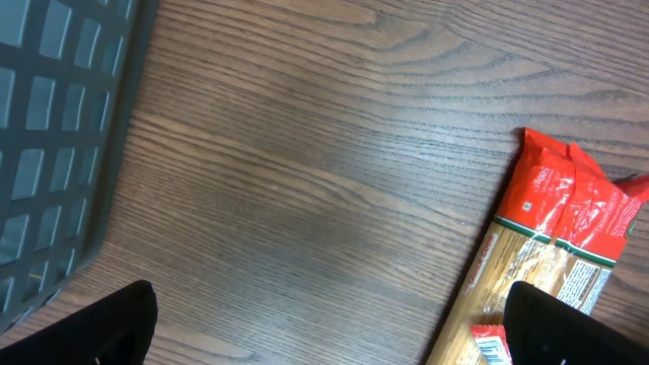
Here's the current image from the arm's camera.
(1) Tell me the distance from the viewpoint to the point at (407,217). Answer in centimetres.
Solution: 25.4 cm
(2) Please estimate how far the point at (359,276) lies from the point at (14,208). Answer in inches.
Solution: 8.5 in
